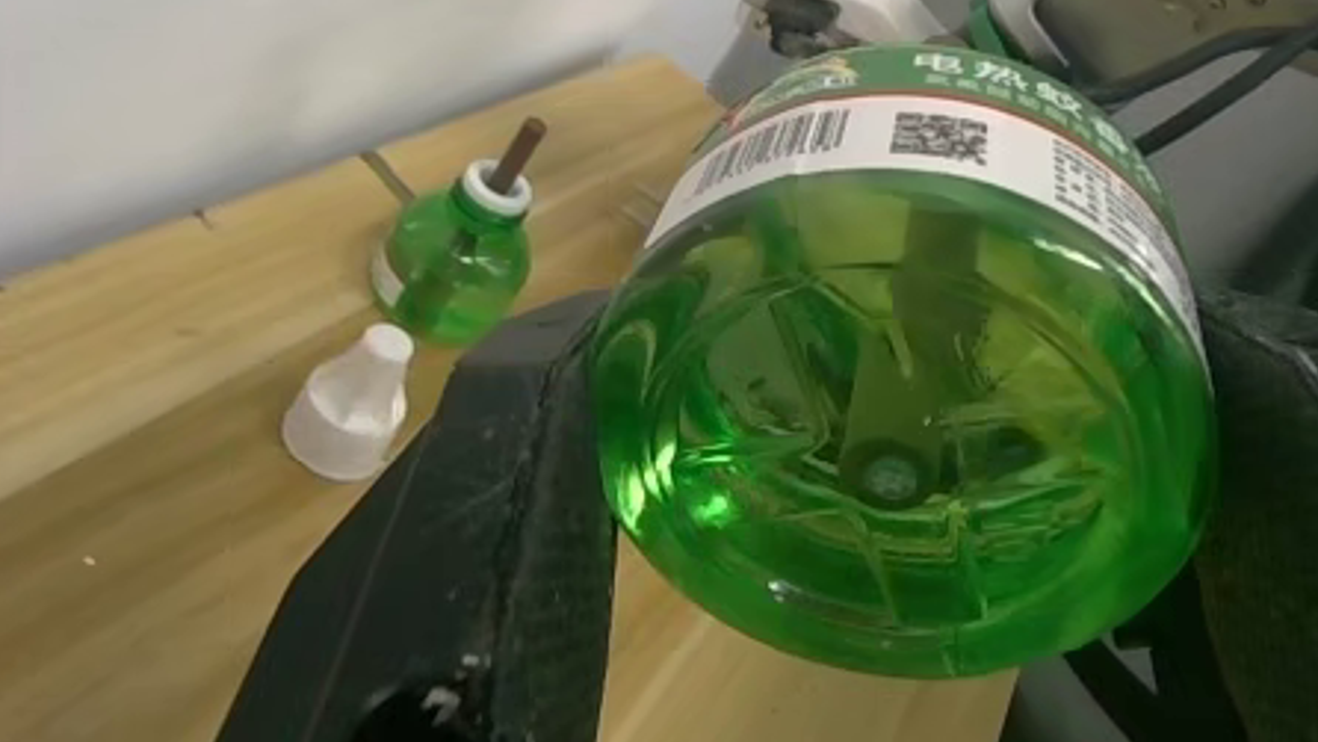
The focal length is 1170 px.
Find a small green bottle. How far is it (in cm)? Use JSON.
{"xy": [453, 261], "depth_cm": 36.1}
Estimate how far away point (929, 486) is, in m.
0.09
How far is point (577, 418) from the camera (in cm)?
8.2
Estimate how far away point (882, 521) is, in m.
0.09
